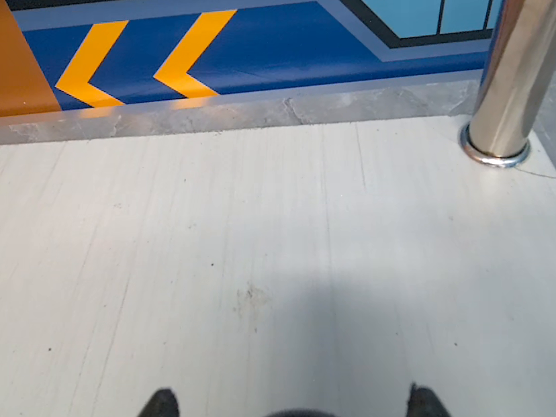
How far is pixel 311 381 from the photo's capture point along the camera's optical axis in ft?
0.500

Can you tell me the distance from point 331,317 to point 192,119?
21.4 cm

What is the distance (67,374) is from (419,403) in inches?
4.95

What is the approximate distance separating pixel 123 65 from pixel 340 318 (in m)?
0.287

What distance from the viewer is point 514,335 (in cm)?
15.4

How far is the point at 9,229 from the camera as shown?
204 mm

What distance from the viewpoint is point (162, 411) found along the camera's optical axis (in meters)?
0.087

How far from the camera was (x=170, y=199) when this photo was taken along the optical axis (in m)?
0.204

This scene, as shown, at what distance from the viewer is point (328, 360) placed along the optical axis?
0.156 meters

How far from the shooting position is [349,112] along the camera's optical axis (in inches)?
12.73

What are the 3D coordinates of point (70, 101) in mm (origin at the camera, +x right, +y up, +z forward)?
(-178, 88, 387)

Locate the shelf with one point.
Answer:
(13, 287)

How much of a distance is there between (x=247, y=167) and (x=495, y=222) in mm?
108

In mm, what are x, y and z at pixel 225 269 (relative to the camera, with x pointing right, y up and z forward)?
(-20, -21, 181)

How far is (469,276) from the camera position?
168 millimetres

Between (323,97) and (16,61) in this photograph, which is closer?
(323,97)

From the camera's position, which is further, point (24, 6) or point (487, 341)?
point (24, 6)

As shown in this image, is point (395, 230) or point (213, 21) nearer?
point (395, 230)
